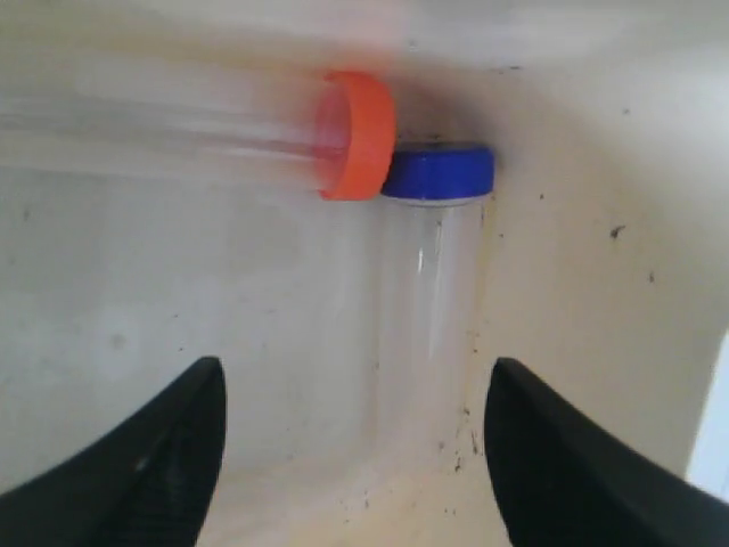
Would pushing the orange cap at 358,108 away from the orange-capped tube at 82,111 send it rightward in this image?
a: yes
b: no

a

As a shutter curtain closes across the frame starting from the right, which is hidden last, the blue cap at 439,171 or the orange-capped tube at 82,111?
a: the blue cap
b: the orange-capped tube

b

